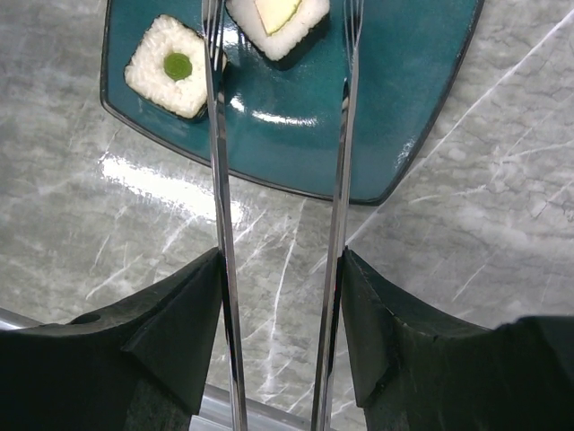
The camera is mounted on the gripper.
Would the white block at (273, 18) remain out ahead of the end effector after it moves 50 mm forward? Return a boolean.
true
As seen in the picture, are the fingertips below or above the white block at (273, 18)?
below
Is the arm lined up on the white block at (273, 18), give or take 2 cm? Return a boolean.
false
